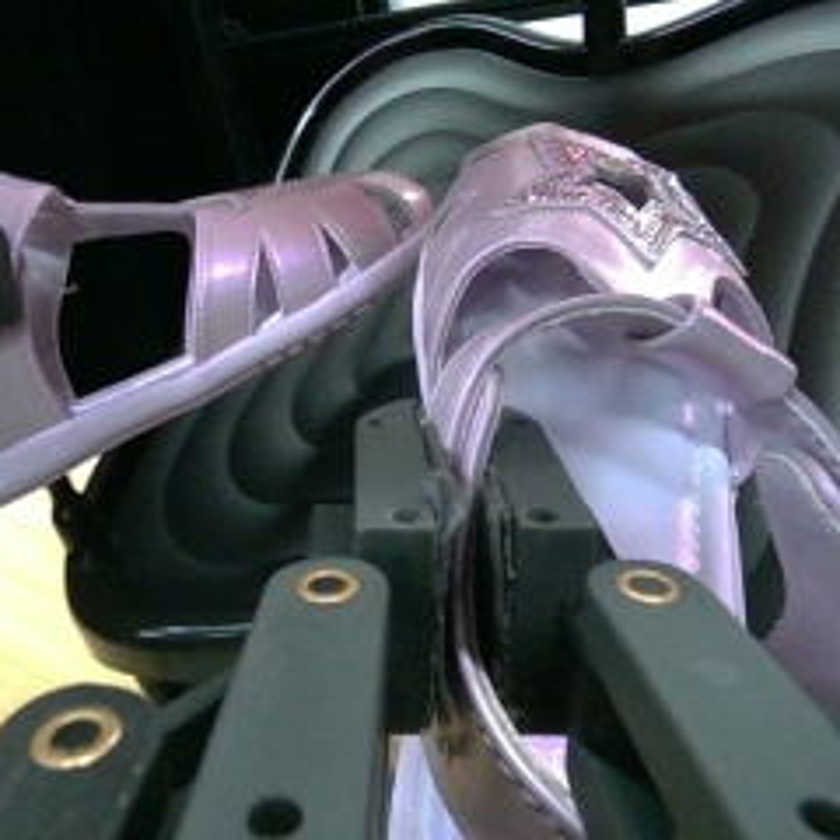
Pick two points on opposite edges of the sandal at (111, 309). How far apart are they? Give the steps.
Real size ~ 6.1 cm
Endpoints: (48, 186), (167, 416)
Size in pixels = sqrt((167 - 48)**2 + (416 - 186)**2) = 259 px
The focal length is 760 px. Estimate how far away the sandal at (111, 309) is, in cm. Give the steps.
Distance from the camera = focal length * real size / size in pixels = 760 * 6.1 / 259 = 17.9 cm
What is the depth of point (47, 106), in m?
1.082
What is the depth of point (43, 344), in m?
0.184
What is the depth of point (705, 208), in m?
0.242
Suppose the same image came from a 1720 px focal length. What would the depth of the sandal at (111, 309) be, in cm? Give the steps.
Distance from the camera = focal length * real size / size in pixels = 1720 * 6.1 / 259 = 40.5 cm
